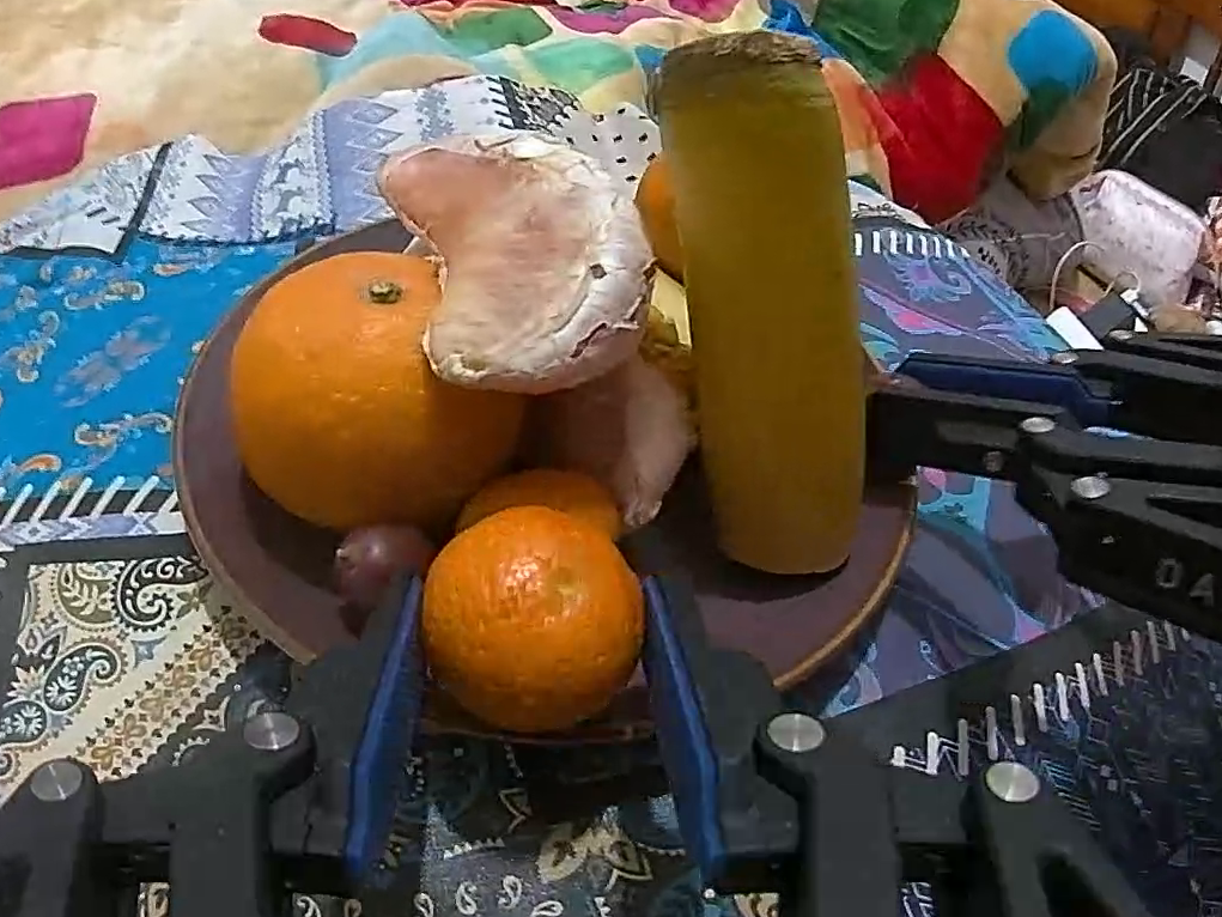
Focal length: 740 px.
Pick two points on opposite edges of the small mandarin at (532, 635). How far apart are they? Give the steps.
True size ~ 3.7 cm
Edge pixels: (532, 505), (532, 733)
Size in the image = 733 - 505 = 228 px
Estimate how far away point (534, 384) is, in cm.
12.3
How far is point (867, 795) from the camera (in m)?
0.07
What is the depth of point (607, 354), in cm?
12.8
